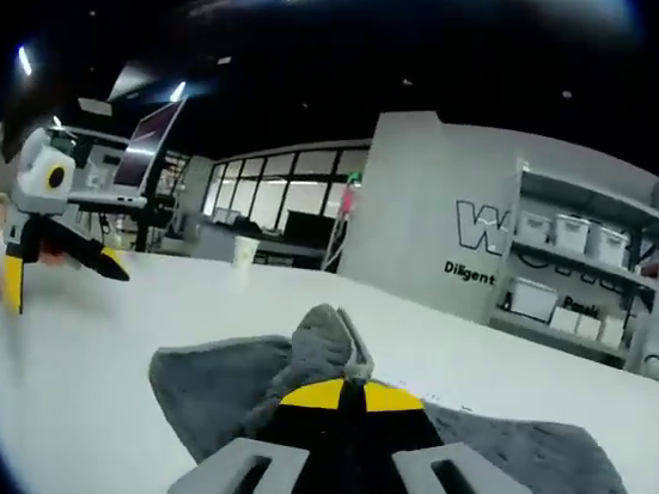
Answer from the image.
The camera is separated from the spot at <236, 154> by 5.7 metres.
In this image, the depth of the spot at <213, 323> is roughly 0.3 metres.
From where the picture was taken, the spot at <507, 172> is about 2.0 metres away.
